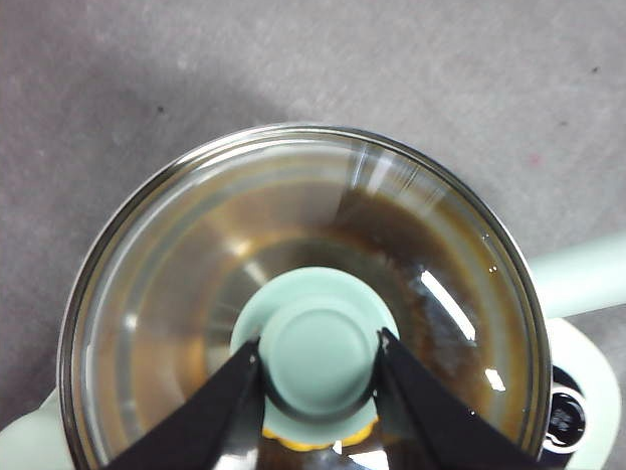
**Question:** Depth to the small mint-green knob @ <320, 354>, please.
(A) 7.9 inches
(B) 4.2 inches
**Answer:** (B)

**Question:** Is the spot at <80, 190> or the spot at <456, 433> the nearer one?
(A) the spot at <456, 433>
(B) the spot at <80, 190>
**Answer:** (A)

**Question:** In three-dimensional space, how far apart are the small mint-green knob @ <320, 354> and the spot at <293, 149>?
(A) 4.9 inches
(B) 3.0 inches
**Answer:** (B)

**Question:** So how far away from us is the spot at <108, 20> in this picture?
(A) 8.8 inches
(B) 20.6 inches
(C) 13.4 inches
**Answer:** (C)

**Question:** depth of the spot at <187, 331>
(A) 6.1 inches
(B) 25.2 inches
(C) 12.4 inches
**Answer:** (A)

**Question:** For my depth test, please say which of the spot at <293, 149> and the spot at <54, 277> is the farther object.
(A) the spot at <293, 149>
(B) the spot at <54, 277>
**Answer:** (B)

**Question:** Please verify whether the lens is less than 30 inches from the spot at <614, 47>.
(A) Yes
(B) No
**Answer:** (A)

